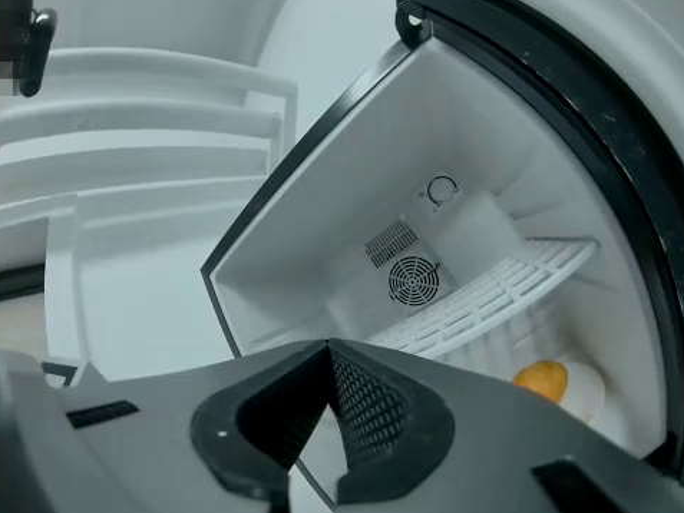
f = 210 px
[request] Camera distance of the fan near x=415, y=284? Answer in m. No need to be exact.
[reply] 0.34m
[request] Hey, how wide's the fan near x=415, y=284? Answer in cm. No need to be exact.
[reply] 9cm
